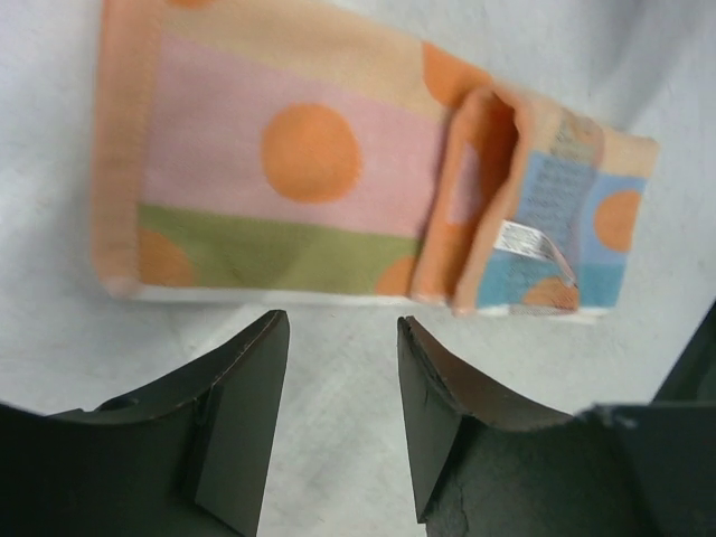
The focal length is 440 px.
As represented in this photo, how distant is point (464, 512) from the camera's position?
0.066 m

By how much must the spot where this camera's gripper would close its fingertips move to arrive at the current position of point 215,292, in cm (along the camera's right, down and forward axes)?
(-5.3, -0.9, 3.2)

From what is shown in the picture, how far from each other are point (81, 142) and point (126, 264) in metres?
0.045

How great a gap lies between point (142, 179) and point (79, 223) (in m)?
0.027

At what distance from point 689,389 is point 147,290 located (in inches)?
20.51

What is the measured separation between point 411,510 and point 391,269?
159 mm

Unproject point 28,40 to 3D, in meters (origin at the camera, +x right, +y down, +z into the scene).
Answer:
(-0.106, -0.075, 0.141)

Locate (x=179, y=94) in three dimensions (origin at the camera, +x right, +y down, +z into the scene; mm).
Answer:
(-67, -68, 165)

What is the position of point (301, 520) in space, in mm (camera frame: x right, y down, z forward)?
(-29, 131, 232)

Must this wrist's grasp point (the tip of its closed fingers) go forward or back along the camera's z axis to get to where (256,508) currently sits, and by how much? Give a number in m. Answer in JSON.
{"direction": "back", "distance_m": 0.037}

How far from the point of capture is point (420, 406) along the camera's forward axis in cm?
9.7

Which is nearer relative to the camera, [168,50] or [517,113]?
[168,50]

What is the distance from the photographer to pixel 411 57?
210 millimetres

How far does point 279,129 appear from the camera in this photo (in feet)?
0.605

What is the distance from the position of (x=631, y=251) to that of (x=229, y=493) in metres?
0.358

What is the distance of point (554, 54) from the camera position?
260 millimetres

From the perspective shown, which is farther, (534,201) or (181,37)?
(534,201)

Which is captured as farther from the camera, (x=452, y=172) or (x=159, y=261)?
(x=452, y=172)

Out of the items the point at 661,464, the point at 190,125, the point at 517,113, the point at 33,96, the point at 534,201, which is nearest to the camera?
the point at 661,464

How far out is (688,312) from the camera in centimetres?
41.4

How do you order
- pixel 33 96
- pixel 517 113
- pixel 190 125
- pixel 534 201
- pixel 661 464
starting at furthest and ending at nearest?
pixel 534 201 > pixel 517 113 > pixel 190 125 > pixel 33 96 > pixel 661 464

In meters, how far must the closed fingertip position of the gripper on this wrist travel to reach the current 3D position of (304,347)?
0.069

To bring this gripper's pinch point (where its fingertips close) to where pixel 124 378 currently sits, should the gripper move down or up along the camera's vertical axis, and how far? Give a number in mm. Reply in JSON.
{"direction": "down", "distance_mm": 25}

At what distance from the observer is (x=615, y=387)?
0.372m

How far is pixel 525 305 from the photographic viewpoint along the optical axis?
26.0 centimetres

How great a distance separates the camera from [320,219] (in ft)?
0.651

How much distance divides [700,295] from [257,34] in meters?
0.461
